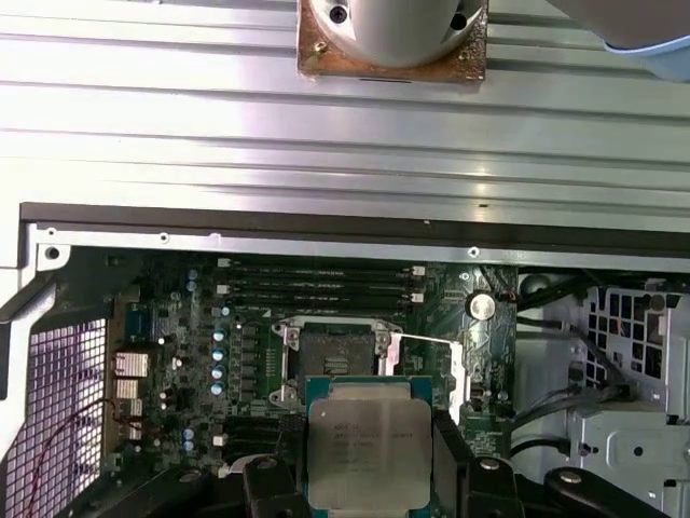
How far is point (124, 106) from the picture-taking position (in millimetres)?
359

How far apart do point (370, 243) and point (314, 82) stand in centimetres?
22.8

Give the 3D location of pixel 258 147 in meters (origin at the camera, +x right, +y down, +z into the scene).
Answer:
(-0.072, -0.098, 0.361)

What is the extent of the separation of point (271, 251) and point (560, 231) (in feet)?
0.426

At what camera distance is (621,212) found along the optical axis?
1.209ft

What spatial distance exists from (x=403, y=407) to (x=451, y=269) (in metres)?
0.210

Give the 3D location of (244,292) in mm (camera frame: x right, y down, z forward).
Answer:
(-77, 23, 334)

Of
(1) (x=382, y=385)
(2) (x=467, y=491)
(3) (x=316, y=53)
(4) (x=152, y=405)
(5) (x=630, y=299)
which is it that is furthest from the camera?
(3) (x=316, y=53)

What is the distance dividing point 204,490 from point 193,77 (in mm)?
347

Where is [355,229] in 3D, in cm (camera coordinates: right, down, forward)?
(0.5, -1.5, 19.0)

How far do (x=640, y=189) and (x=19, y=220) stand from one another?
0.444m

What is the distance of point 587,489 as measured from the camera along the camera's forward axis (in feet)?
0.331

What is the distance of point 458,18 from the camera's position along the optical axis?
344 millimetres

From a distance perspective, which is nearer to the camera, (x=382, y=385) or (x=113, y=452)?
(x=382, y=385)

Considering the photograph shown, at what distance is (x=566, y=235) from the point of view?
0.629ft

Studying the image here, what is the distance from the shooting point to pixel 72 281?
0.711ft

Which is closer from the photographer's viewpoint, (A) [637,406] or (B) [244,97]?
(A) [637,406]

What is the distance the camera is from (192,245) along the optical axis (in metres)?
0.189

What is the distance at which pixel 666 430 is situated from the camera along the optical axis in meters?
0.261

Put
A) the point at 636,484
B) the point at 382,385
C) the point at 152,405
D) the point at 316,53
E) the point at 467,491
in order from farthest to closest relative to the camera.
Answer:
the point at 316,53
the point at 152,405
the point at 636,484
the point at 382,385
the point at 467,491

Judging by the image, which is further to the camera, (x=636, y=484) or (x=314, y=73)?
(x=314, y=73)

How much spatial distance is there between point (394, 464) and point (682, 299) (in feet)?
0.757

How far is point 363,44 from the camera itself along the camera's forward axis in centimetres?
33.1
